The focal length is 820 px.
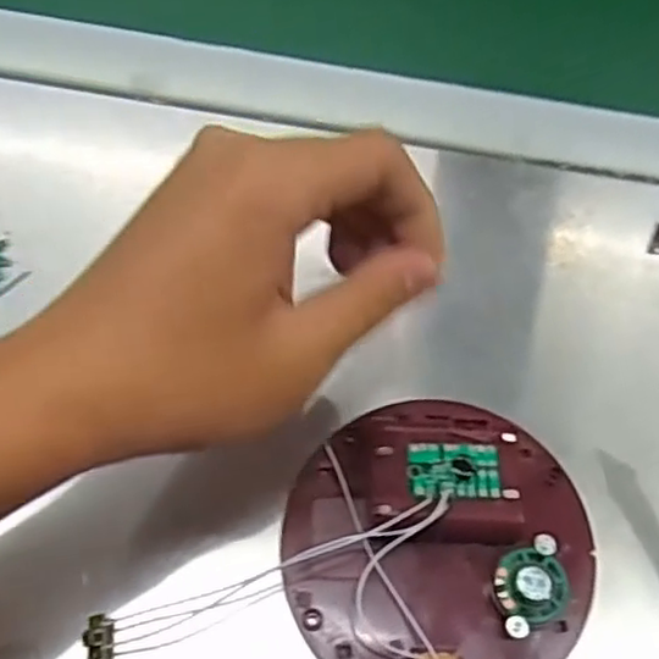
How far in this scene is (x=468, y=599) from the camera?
31.2cm

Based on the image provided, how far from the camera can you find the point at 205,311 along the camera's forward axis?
9.14 inches

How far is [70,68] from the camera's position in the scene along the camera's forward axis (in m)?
0.42

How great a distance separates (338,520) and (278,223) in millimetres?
139

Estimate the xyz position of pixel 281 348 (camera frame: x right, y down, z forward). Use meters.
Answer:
(-0.014, 0.006, 0.242)

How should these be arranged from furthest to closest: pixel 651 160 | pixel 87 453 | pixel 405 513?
pixel 651 160, pixel 405 513, pixel 87 453

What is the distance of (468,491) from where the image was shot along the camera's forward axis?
1.024 feet

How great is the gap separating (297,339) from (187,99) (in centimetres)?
21.6

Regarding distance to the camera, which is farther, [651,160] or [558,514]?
[651,160]

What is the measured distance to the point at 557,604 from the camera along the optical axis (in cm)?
30.8

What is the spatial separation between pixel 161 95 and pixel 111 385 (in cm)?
23.0

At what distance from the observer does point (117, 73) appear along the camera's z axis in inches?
16.50

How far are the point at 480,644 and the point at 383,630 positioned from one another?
0.123ft

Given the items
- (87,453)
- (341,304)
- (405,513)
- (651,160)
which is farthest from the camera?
(651,160)

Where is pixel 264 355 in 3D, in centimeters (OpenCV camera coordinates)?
(-1.9, 0.8, 23.9)

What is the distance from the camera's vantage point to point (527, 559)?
31.2 centimetres

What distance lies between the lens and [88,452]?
23.0cm

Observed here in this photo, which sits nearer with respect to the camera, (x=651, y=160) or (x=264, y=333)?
(x=264, y=333)

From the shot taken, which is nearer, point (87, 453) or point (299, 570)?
point (87, 453)

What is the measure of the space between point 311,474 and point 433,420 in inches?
2.12

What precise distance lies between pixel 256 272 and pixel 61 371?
2.37 inches

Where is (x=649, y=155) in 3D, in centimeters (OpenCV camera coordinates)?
(15.8, -8.4, 41.0)

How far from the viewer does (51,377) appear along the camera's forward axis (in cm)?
22.4
